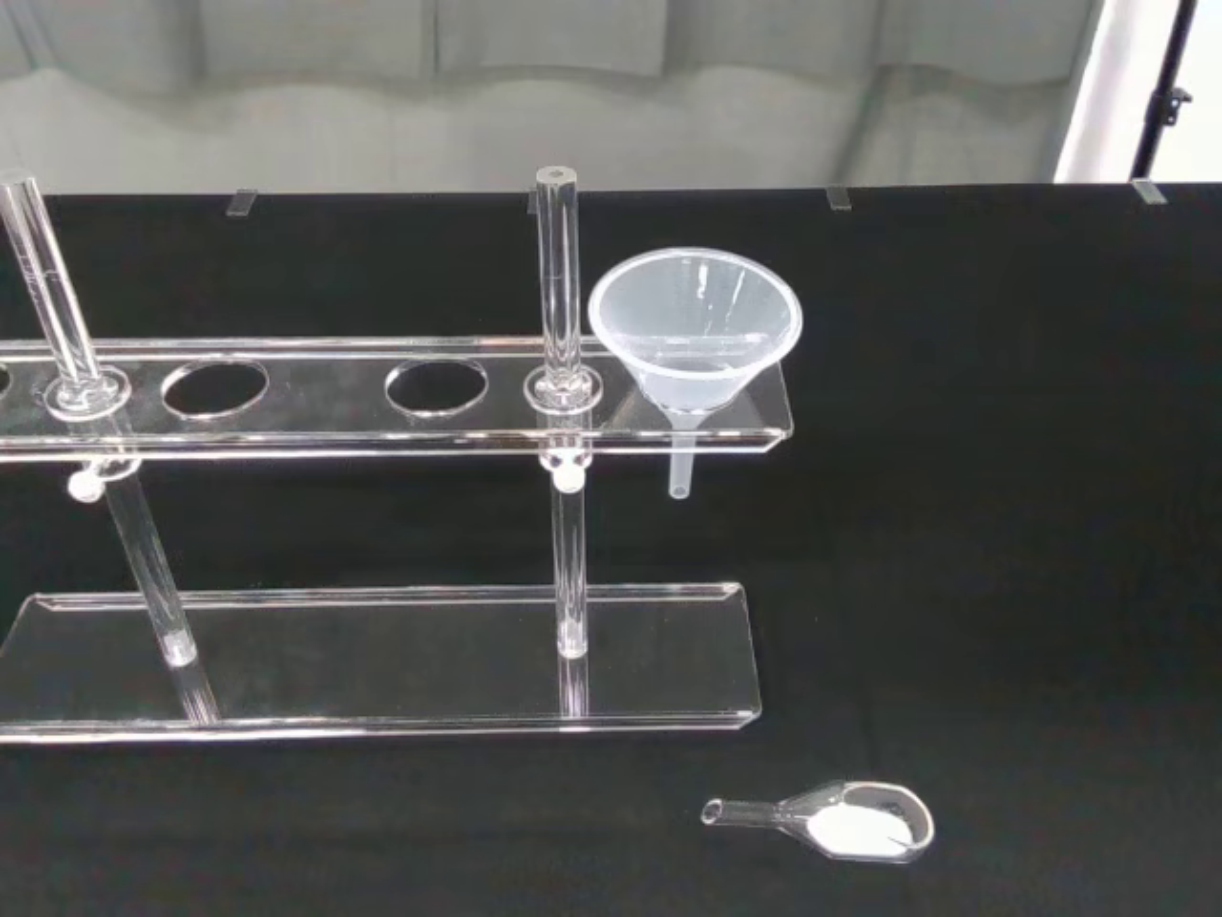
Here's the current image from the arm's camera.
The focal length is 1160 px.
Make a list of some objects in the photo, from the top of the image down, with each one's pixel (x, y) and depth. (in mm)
black metal stand: [1163, 107]; 1280 mm
clear plastic funnel: [692, 327]; 524 mm
clear acrylic rack: [153, 661]; 632 mm
clear glass scoop: [841, 820]; 550 mm

